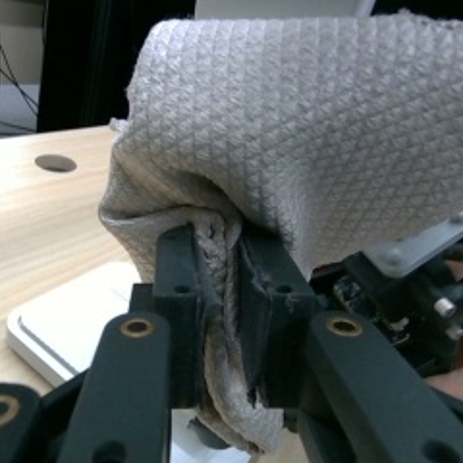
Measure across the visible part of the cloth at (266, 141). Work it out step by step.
True size ≈ 7.1 cm
Opposite edges: (152, 30), (371, 243)
Size in pixels = √((371 − 152)² + (243 − 30)²) = 305 px
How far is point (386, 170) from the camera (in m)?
0.087
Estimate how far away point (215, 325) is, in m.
0.093
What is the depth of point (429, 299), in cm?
16.2
